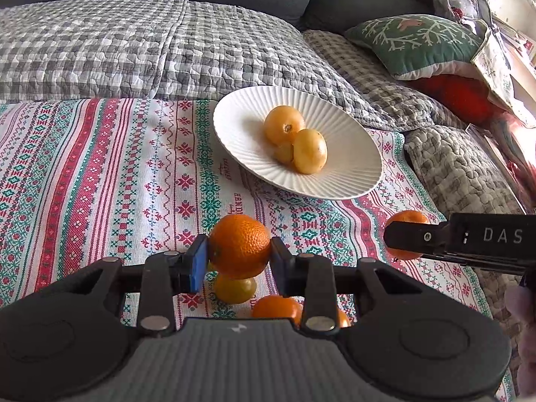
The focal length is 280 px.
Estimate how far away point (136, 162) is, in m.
0.272
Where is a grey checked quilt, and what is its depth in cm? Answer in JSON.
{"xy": [115, 44], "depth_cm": 34.8}
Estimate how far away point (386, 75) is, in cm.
54.1
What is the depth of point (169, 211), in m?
0.250
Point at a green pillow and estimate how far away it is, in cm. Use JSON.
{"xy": [416, 44], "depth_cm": 45.3}
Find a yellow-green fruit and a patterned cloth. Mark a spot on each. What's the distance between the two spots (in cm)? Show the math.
Yellow-green fruit: at (234, 290), depth: about 19.4 cm
Patterned cloth: at (78, 183), depth: about 24.0 cm
Gap in the image plane: about 17.1 cm
Depth gap = 24.0 - 19.4 = 4.6 cm
Straight-line distance = sqrt(gap in the image plane^2 + depth gap^2) = sqrt(17.1^2 + 4.6^2) = 17.7 cm
